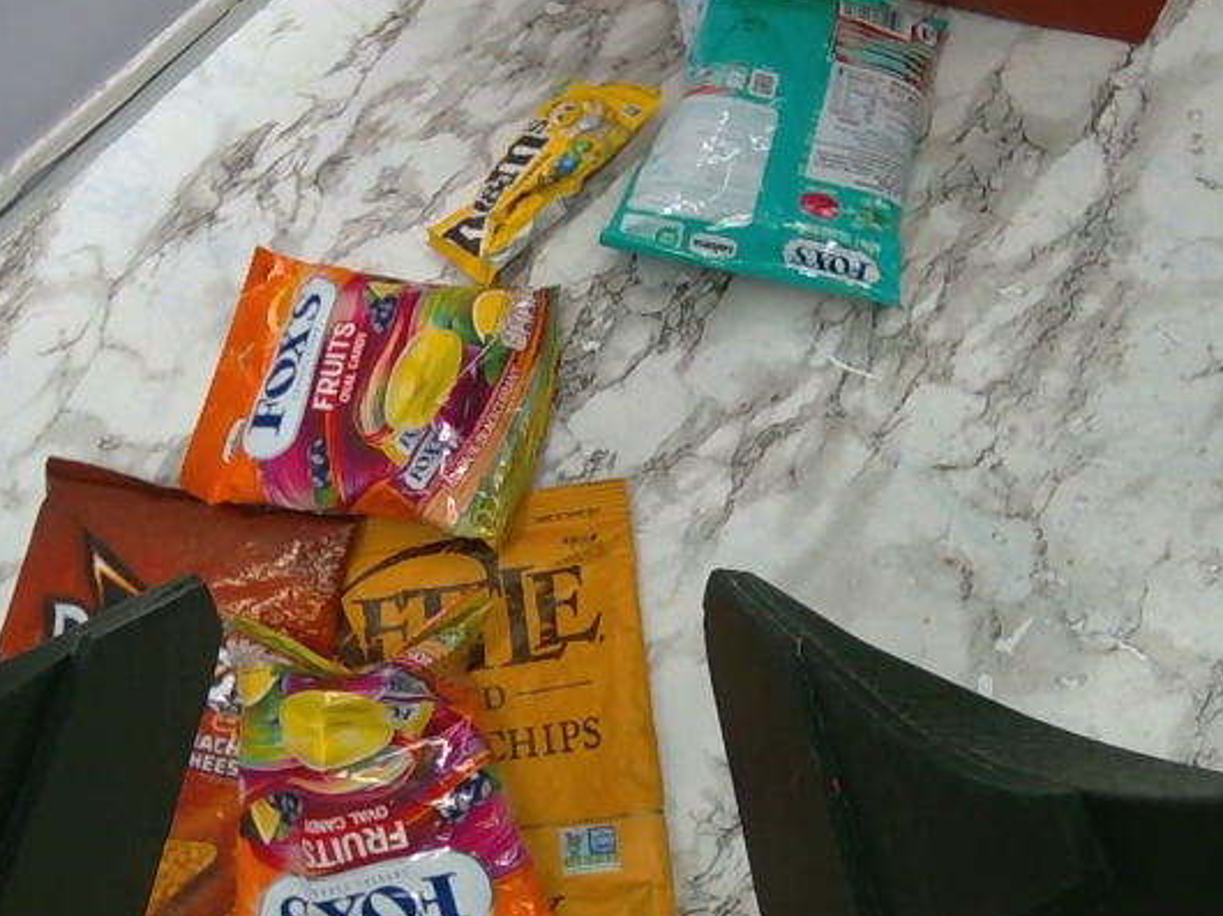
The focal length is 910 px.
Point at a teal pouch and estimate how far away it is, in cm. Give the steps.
Location: (785, 137)
Endpoints: (676, 111), (915, 154)
Span in the image = √((915 - 676)² + (154 - 111)²) = 243 px
Physical span ≈ 11.1 cm
Distance from the camera = focal length × physical span / span in the image = 910 × 11.1 / 243 = 41.6 cm
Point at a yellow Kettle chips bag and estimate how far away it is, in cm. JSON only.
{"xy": [543, 702], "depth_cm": 39.2}
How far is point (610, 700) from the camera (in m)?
0.378
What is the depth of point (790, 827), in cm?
10.9
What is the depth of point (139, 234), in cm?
51.1
